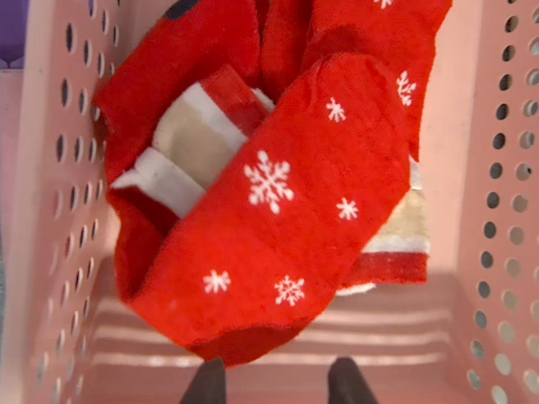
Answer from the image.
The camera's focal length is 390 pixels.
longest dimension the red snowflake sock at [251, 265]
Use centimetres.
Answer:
14.1
